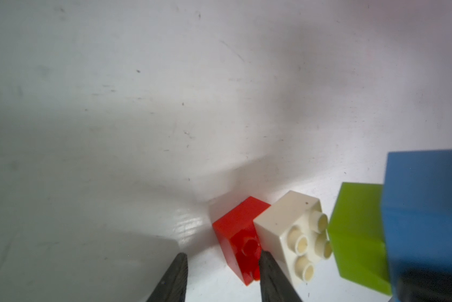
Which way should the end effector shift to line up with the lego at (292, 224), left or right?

right

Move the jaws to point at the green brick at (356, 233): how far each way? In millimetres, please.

56 mm right and 27 mm up to line up with the green brick at (356, 233).

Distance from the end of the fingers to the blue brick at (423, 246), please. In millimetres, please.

About 79 mm.

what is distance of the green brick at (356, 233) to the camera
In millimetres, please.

76 mm.

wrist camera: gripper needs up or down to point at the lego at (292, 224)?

Move the hand up.

